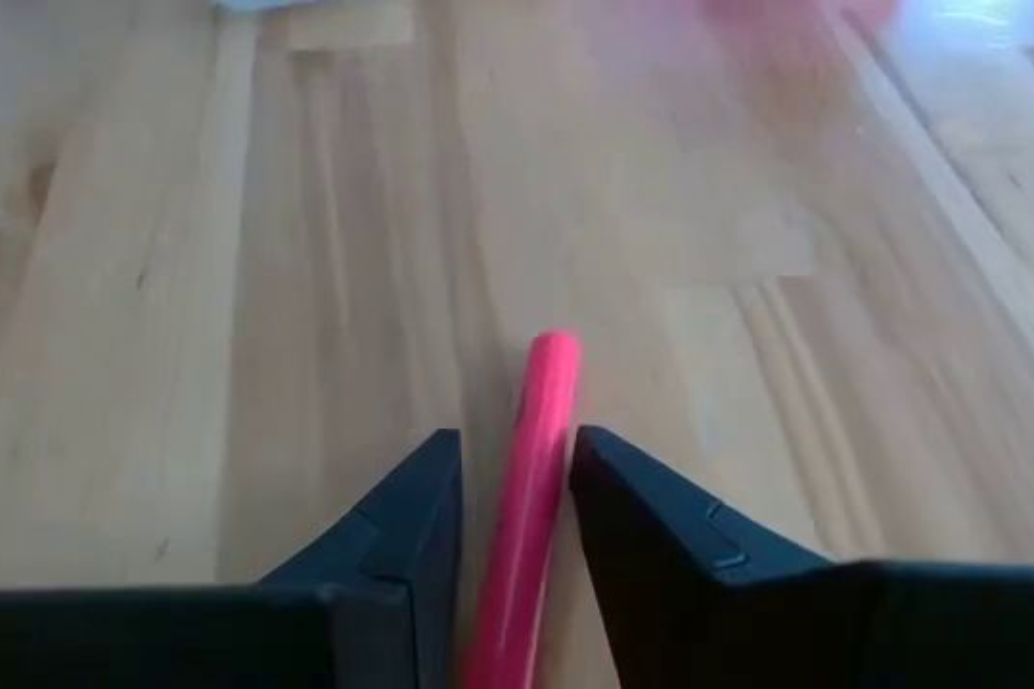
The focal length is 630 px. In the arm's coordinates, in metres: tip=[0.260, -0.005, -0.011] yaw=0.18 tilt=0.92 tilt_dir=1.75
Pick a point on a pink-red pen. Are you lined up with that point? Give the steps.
Pink-red pen: pixel (527, 460)
Where the gripper would land if lowered vertically: (515, 453)
Offset right in the image ≈ 0.002 m
Offset up in the image ≈ -0.002 m
Image right, in the arm's axes = (cos(yaw), sin(yaw)) = (cos(0.18), sin(0.18)) = (0.984, 0.179)
Image up, in the arm's axes = (-sin(yaw), cos(yaw)) = (-0.179, 0.984)
Move = offset right × image right + offset up × image up = 0.002 × (0.984, 0.179) + (-0.002) × (-0.179, 0.984) = (0.002, -0.002) m
New position = tip + move = (0.260, -0.005) + (0.002, -0.002) = (0.262, -0.007) m
Length of the move = √(0.002² + (-0.002)²) = 0.003 m
Lined up (within 0.02 m)? 0.003 < 0.02, so yes
